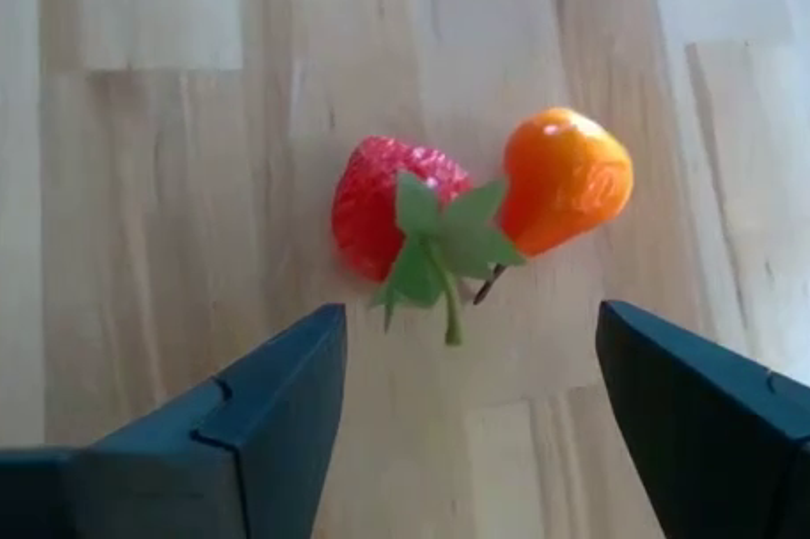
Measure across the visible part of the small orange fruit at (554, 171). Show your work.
Actual size ≈ 3.1 cm
Edges: (528, 118), (586, 233)
Size in the image = √((586 - 528)² + (233 - 118)²) = 129 px
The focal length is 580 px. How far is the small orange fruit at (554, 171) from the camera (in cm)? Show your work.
Distance = focal length · actual size / size in the image = 580 · 3.1 / 129 = 13.9 cm
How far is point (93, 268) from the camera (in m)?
0.122
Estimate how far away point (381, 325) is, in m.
0.136
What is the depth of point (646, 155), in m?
0.167
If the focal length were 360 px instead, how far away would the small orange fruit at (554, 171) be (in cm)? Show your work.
Distance = focal length · actual size / size in the image = 360 · 3.1 / 129 = 8.7 cm
